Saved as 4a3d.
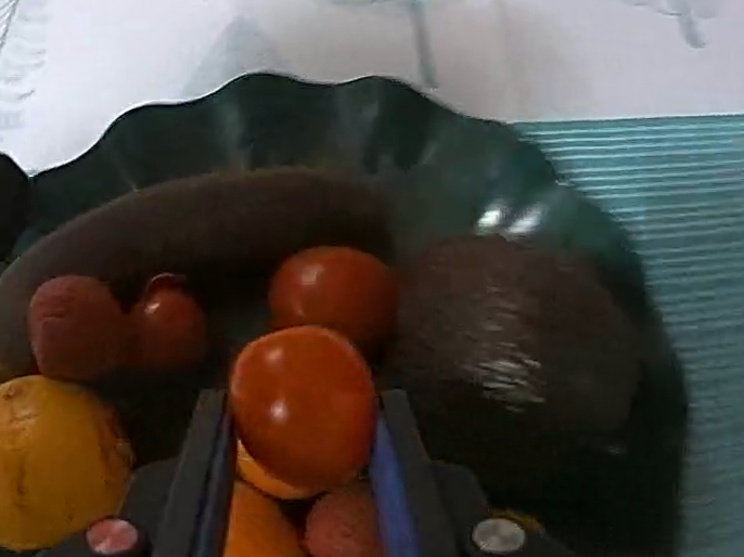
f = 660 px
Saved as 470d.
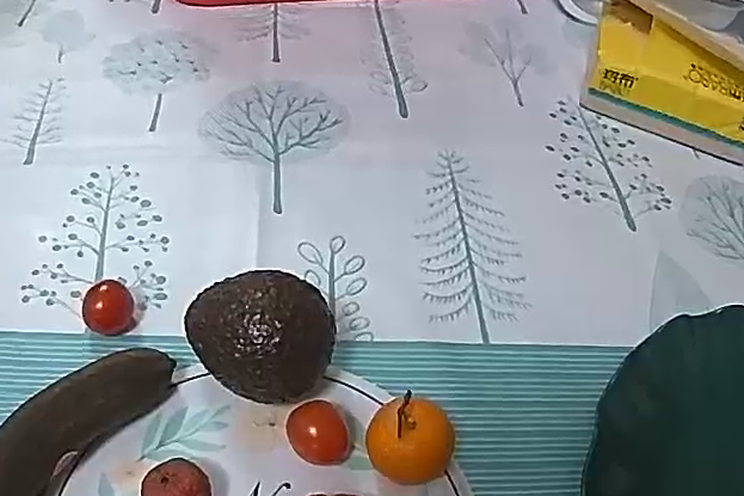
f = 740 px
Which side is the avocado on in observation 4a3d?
right

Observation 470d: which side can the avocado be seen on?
left

